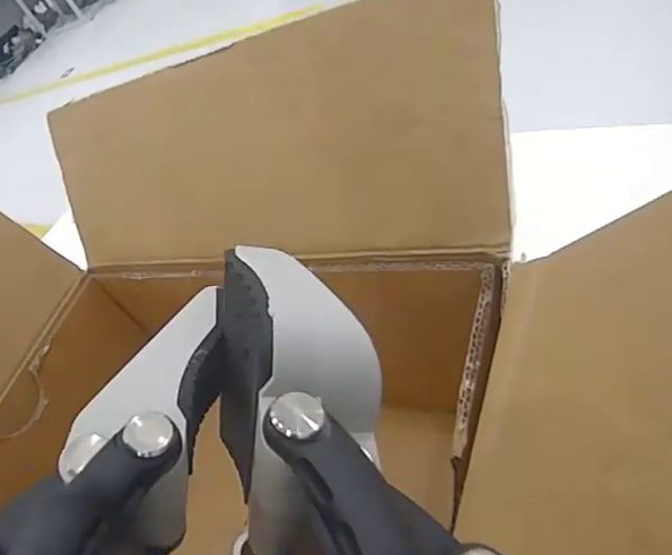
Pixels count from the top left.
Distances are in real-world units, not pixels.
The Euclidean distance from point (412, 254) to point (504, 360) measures 8 centimeters.
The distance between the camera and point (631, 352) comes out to 17 centimeters.
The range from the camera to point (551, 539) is 15 centimeters.
